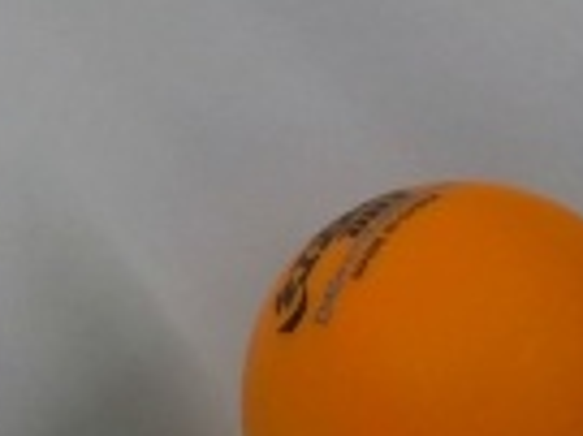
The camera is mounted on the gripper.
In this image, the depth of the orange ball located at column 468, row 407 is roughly 72 mm.
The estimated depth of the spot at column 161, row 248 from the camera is 121 mm.
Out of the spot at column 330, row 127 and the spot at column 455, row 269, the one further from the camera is the spot at column 330, row 127.
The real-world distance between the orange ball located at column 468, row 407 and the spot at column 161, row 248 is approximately 58 mm.
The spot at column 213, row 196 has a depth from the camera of 124 mm.
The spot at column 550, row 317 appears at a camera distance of 74 mm.
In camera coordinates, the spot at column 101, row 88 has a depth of 134 mm.
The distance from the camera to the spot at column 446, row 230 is 78 mm.
